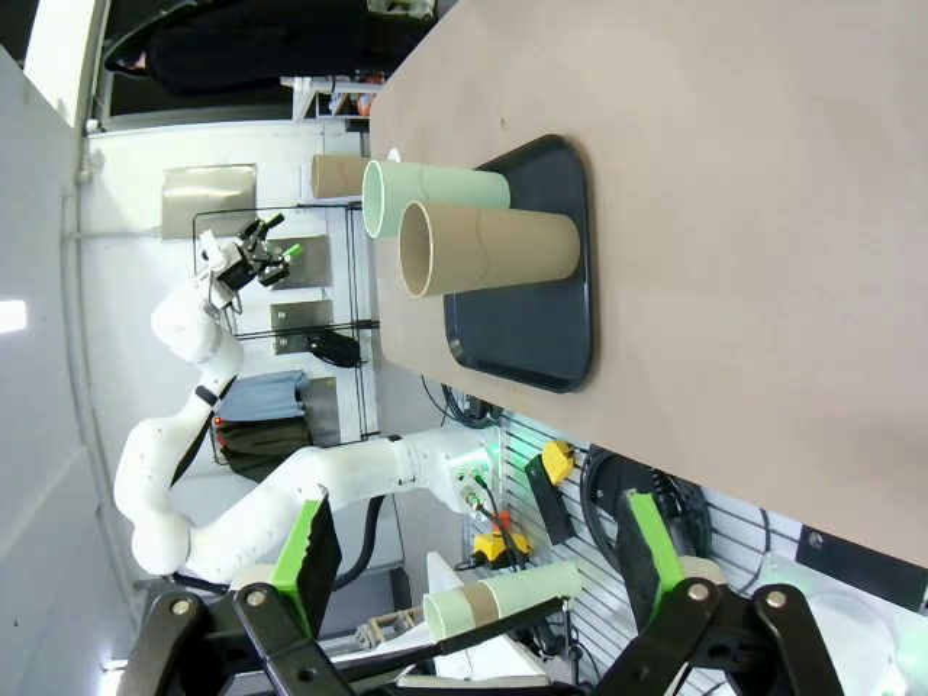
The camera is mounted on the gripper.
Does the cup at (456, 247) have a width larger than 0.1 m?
No

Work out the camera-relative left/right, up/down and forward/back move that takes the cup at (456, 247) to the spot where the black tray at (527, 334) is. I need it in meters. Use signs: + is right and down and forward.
(0.078, 0.062, 0.177)

